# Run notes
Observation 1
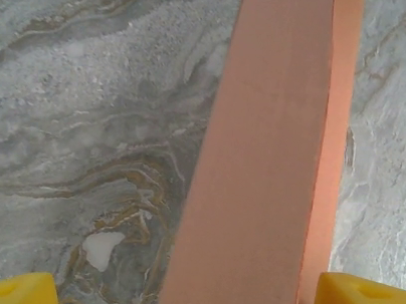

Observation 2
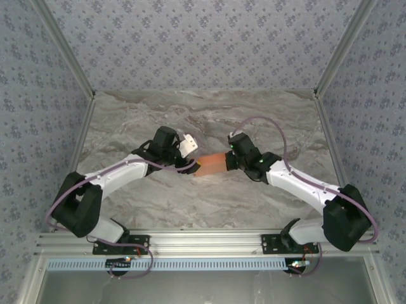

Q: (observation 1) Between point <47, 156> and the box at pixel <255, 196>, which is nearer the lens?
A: the box at pixel <255, 196>
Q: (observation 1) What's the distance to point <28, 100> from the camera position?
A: 232 millimetres
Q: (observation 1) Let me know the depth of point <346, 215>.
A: 215 millimetres
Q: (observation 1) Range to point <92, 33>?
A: 253 millimetres
